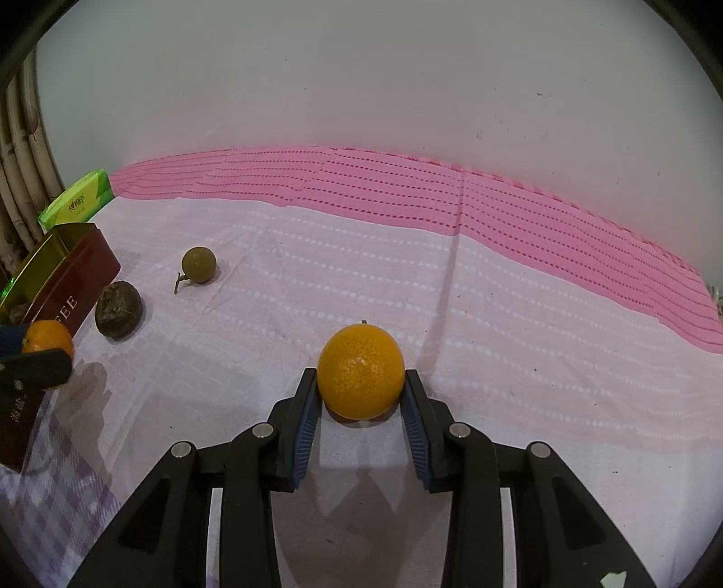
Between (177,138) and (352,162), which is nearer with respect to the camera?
(352,162)

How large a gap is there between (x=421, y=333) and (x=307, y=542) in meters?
0.116

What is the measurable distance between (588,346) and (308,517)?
0.187m

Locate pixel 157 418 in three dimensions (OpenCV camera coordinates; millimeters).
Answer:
(-106, 58, 109)

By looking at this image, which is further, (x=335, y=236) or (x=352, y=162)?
(x=352, y=162)

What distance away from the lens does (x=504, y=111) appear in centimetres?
21.7

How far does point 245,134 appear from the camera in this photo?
0.326 meters

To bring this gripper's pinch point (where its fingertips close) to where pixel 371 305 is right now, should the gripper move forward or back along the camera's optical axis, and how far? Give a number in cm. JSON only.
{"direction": "forward", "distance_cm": 2.8}

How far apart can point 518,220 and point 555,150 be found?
0.406 feet

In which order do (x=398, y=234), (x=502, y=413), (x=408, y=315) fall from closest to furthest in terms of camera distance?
(x=502, y=413), (x=408, y=315), (x=398, y=234)

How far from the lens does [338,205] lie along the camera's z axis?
0.225 meters

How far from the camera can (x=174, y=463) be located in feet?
0.185

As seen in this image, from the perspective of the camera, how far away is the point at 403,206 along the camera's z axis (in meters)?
0.225

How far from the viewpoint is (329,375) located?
0.339 ft

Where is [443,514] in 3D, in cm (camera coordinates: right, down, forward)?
(3.4, 8.5, 8.7)

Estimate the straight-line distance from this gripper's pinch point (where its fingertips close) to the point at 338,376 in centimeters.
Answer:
3.1

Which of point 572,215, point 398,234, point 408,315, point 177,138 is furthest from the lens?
point 177,138

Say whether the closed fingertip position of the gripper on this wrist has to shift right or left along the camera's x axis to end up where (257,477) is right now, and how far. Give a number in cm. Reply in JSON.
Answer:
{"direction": "left", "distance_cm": 2.7}

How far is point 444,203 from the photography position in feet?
0.750

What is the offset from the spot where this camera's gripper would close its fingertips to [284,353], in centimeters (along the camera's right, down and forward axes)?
(-4.0, -1.3, 0.8)

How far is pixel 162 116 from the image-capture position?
1.029ft

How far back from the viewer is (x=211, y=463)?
2.57 inches

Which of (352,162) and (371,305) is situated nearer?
(371,305)

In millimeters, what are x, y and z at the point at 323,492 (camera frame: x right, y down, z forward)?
(-15, 75, 95)

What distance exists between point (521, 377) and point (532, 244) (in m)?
0.133

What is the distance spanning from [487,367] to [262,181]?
0.882ft

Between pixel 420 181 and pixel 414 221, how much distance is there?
77 millimetres
